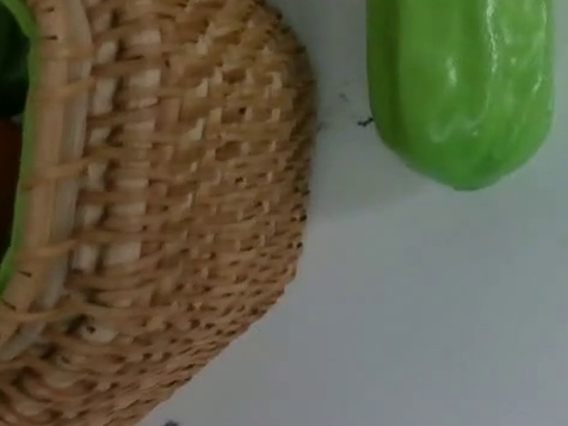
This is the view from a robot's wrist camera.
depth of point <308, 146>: 0.294 m
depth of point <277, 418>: 0.297 m
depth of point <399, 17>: 0.239 m
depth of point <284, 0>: 0.302 m
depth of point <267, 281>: 0.274 m
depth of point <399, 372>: 0.289 m
